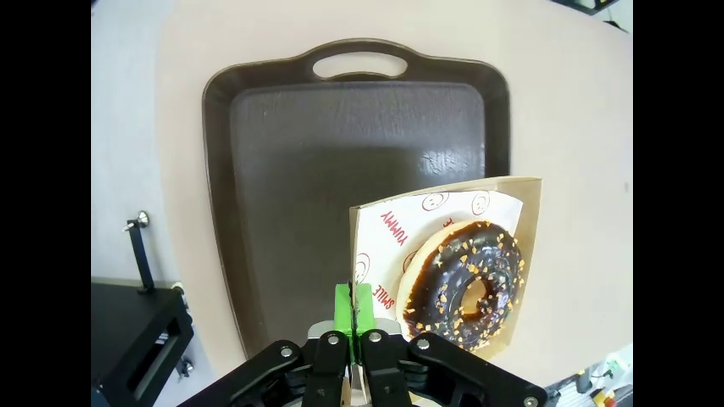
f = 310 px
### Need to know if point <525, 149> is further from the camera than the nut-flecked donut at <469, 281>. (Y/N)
Y

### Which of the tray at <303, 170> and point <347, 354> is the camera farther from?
tray at <303, 170>

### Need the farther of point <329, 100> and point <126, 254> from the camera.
point <126, 254>

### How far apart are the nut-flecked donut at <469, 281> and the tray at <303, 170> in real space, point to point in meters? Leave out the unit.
0.18

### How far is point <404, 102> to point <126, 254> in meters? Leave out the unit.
1.35

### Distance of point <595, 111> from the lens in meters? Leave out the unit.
0.30

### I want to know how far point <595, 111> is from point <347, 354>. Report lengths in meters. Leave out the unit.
0.40

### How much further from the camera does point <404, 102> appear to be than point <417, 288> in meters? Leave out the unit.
0.11

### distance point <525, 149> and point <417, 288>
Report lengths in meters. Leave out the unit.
0.23

